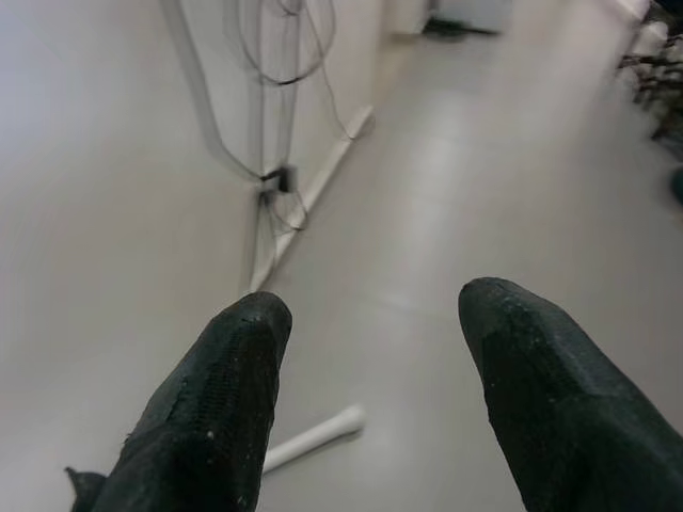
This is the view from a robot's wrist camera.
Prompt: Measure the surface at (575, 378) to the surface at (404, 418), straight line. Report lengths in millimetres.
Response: About 875 mm apart.

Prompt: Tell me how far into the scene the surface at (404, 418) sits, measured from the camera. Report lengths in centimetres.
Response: That's 87.9 cm.

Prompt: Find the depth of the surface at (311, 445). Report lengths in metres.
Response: The camera is 0.821 m from the surface at (311, 445).

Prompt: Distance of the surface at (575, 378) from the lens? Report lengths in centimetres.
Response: It's about 6.3 cm away.

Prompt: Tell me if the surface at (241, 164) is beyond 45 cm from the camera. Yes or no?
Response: yes

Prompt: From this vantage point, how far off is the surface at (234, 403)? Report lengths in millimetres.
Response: Roughly 66 mm.

